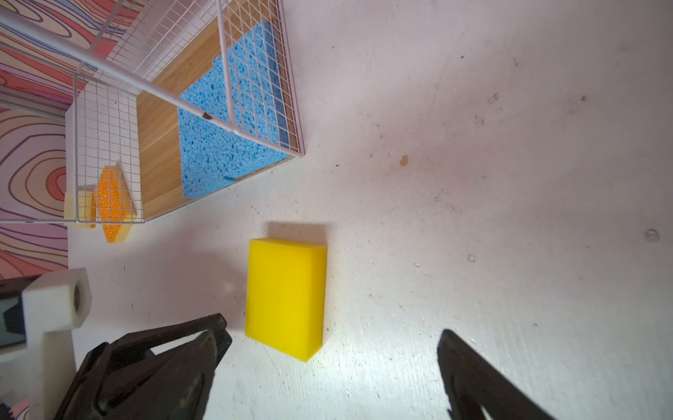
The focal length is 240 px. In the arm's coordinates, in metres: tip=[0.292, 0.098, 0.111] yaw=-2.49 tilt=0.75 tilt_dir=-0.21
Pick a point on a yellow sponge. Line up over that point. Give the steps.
Yellow sponge: at (286, 266)
Where the gripper would land: (387, 288)
Error right in the image ≈ -0.077 m
Error up in the image ≈ 0.015 m
Image right, in the arm's axes = (cos(yaw), sin(yaw)) = (cos(-2.49), sin(-2.49)) = (-0.795, -0.606)
Image up, in the arm's axes = (-sin(yaw), cos(yaw)) = (0.606, -0.795)
Move = error right × image right + error up × image up = -0.077 × (-0.795, -0.606) + 0.015 × (0.606, -0.795) = (0.070, 0.035) m
Target = tip + move = (0.292, 0.098) + (0.070, 0.035) = (0.362, 0.133) m
Length of the move = √(0.070² + 0.035²) = 0.078 m
Lined up already (within 0.02 m)? 0.078 ≥ 0.02, so no
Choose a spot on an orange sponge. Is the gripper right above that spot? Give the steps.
Orange sponge: at (115, 209)
Where the gripper would land: (387, 288)
Error right in the image ≈ -0.435 m
Error up in the image ≈ 0.074 m
Image right, in the arm's axes = (cos(yaw), sin(yaw)) = (cos(-2.49), sin(-2.49)) = (-0.795, -0.606)
Image up, in the arm's axes = (-sin(yaw), cos(yaw)) = (0.606, -0.795)
Move = error right × image right + error up × image up = -0.435 × (-0.795, -0.606) + 0.074 × (0.606, -0.795) = (0.391, 0.205) m
Target = tip + move = (0.292, 0.098) + (0.391, 0.205) = (0.683, 0.303) m
Length of the move = √(0.391² + 0.205²) = 0.441 m
Lined up (within 0.02 m)? 0.441 ≥ 0.02, so no
